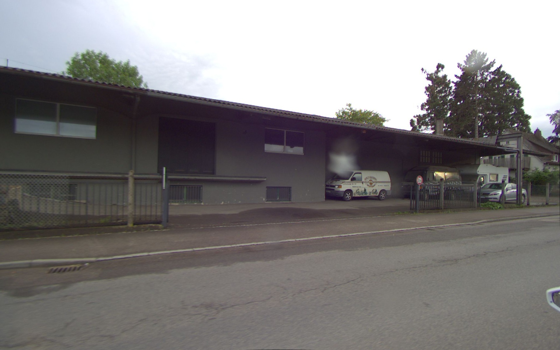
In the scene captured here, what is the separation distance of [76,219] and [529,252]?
36.5 feet

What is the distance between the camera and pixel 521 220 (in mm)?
11990

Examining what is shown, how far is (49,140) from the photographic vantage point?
1118cm

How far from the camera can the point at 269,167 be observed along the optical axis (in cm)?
1570

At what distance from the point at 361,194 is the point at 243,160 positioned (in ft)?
31.7

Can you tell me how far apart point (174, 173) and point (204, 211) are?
3091mm

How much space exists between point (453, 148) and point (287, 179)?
18.1 meters

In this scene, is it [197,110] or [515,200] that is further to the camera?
[515,200]

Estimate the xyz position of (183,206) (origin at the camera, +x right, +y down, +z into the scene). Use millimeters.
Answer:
(-4143, 1193, 12027)

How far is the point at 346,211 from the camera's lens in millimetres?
12680

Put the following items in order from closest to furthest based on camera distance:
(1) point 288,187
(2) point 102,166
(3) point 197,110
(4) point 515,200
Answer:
(2) point 102,166
(3) point 197,110
(1) point 288,187
(4) point 515,200

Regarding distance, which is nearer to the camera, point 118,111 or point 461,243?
point 461,243

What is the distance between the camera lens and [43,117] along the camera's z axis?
36.8 ft

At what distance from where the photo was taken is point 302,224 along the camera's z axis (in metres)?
9.52

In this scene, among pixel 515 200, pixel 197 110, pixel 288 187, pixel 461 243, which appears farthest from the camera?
pixel 515 200

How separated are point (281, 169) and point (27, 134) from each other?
1099cm

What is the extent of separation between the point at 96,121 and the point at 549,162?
55907 millimetres

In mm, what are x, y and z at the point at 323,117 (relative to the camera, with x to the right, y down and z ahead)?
(1854, -2556, 12942)

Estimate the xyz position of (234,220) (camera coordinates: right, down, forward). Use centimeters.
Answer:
(-166, 143, 990)

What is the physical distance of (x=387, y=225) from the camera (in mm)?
10056

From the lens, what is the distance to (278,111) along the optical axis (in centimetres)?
1193

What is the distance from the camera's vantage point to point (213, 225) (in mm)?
8879

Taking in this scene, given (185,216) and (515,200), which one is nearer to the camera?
(185,216)
